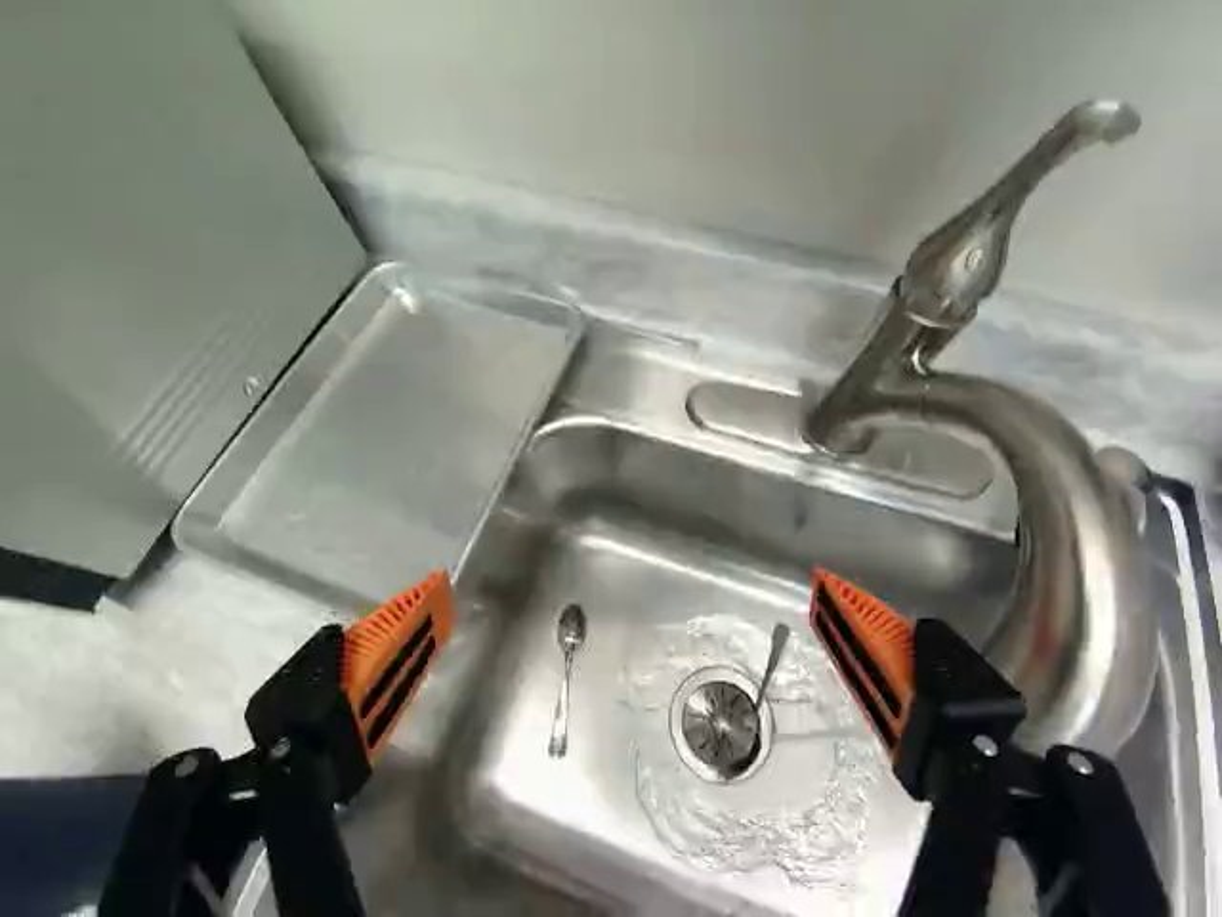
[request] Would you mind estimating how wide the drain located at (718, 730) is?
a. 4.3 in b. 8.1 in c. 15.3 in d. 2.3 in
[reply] a
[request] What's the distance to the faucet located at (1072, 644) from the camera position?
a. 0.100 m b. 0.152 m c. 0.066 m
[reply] b
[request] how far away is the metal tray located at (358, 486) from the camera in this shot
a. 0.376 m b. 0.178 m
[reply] a
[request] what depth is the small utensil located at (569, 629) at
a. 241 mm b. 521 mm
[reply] b
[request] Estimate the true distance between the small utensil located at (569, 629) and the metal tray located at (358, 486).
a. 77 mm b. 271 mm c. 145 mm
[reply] b
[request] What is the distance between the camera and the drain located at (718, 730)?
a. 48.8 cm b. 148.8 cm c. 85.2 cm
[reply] a
